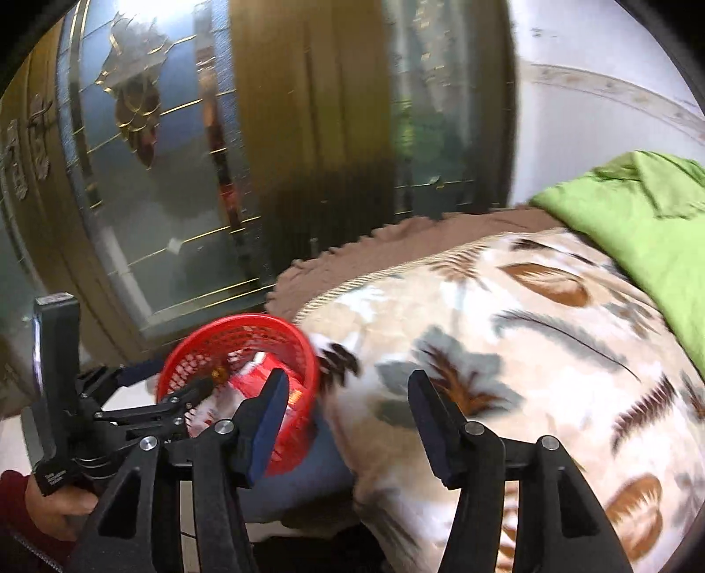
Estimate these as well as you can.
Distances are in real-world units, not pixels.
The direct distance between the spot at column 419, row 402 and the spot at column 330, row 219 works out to 0.719 m.
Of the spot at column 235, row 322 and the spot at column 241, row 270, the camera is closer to the spot at column 235, row 322.
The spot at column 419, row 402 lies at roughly 0.099 m from the camera.
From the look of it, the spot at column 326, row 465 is 0.342 m from the camera.
